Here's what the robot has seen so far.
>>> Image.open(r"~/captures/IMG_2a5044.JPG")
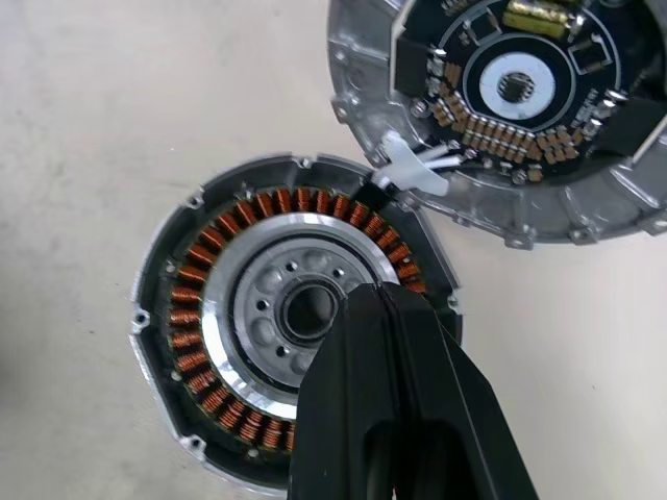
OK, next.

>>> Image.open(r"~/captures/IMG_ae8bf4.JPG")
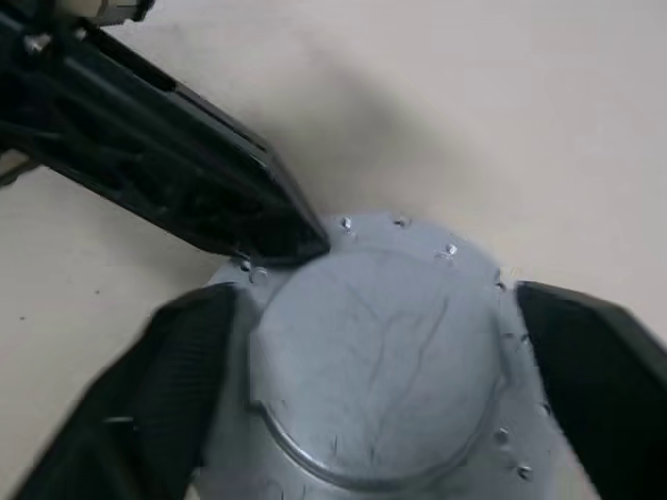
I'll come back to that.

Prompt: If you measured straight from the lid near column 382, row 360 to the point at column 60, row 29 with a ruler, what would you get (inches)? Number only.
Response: 4

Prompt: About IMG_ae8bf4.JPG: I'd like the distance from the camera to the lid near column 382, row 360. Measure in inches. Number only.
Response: 3

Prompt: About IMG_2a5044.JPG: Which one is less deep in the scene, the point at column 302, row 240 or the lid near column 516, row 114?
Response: lid near column 516, row 114

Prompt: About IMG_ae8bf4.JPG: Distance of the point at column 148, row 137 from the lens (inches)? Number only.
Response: 3

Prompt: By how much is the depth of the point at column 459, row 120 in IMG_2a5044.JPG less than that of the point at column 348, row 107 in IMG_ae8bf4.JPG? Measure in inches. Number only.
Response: 3

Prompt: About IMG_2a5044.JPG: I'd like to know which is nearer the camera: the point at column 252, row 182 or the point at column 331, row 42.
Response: point at column 331, row 42

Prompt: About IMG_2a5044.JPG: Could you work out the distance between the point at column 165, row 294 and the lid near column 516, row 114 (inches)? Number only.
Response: 4

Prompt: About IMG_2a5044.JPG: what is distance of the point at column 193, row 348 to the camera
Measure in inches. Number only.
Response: 4

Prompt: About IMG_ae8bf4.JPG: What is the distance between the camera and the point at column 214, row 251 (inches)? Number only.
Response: 4

